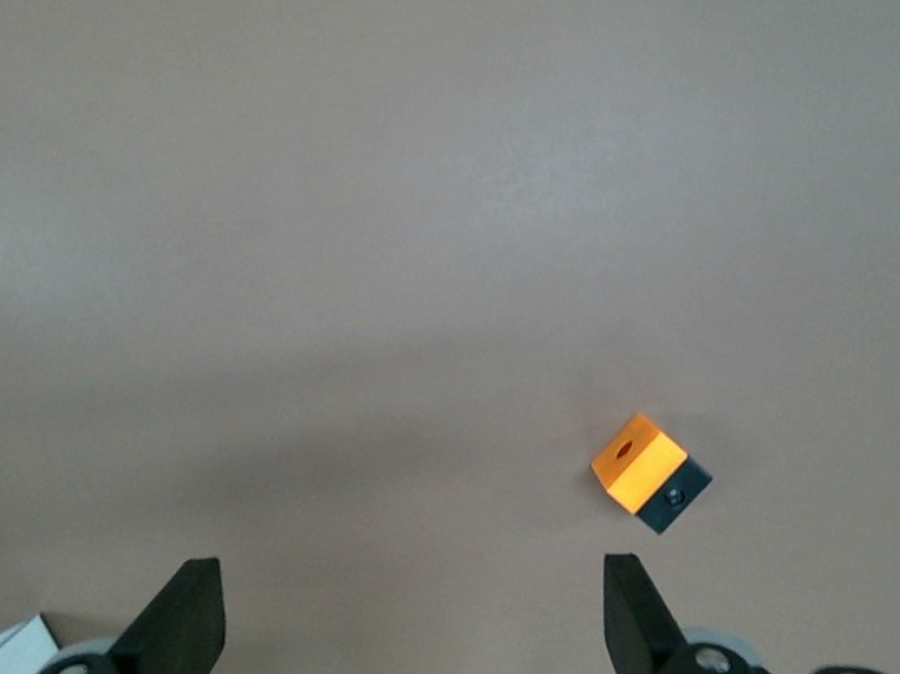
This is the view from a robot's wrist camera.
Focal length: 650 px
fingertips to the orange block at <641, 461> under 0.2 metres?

No

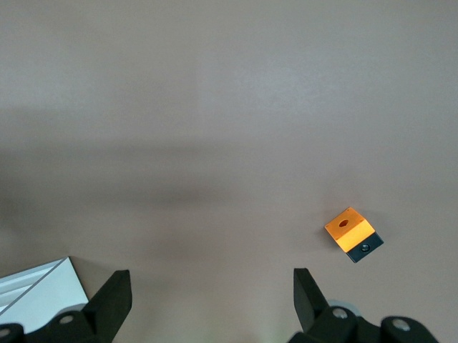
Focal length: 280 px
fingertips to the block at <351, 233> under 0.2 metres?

No

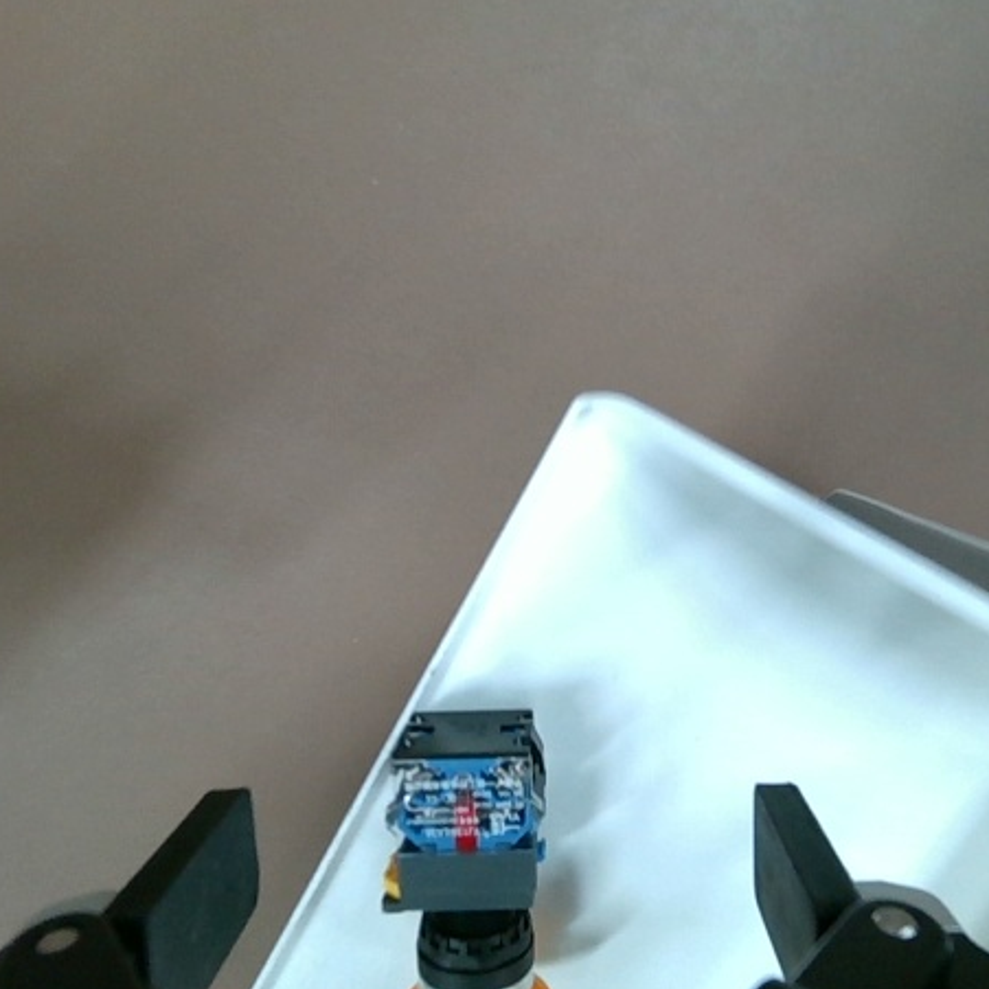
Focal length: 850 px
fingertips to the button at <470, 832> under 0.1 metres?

Yes

